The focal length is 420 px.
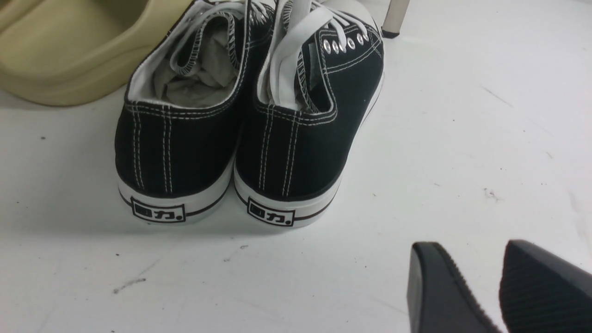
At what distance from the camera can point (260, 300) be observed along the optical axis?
0.23 m

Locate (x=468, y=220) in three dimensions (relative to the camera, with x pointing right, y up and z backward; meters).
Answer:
(0.107, -0.030, -0.275)

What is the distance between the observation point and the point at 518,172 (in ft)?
1.02

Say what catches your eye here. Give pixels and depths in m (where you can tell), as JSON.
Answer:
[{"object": "olive slipper", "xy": [69, 55]}, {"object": "rack leg", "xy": [395, 19], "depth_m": 0.437}, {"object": "black sneakers", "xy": [231, 148], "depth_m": 0.249}]

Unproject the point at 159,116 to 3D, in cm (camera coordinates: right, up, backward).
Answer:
(-7.0, 2.8, -20.4)

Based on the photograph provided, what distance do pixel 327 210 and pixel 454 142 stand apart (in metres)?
0.13

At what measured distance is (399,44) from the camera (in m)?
0.44

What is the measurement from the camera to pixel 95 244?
0.798 feet

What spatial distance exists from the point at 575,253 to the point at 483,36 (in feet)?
0.92

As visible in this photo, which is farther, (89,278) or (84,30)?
(84,30)

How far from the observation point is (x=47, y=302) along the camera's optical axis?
0.712ft

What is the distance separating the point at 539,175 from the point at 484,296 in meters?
0.12

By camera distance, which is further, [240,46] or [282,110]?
[240,46]

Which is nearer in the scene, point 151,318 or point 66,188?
point 151,318

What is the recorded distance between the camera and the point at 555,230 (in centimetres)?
27.4

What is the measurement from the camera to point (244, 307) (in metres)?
0.22

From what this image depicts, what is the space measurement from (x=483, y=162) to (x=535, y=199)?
1.71 inches

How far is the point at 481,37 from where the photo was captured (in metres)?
0.46
